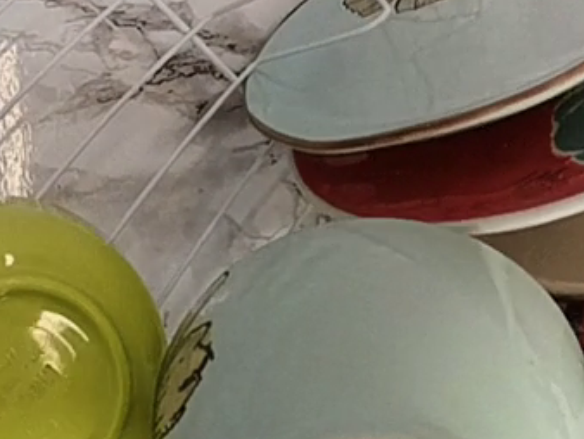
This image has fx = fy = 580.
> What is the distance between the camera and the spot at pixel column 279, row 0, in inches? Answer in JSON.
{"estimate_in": 12}
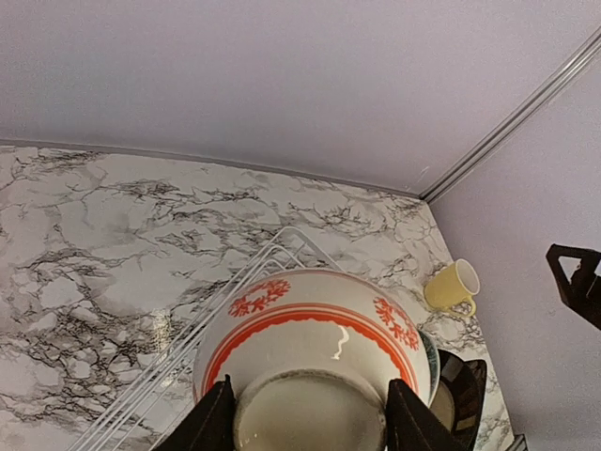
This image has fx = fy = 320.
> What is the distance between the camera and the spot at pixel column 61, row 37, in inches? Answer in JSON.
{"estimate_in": 11}
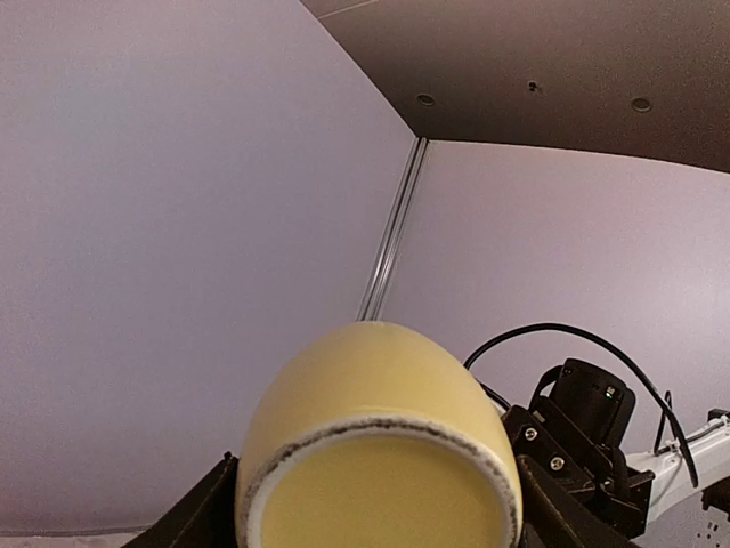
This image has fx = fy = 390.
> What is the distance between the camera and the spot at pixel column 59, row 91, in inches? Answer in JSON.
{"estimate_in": 12}
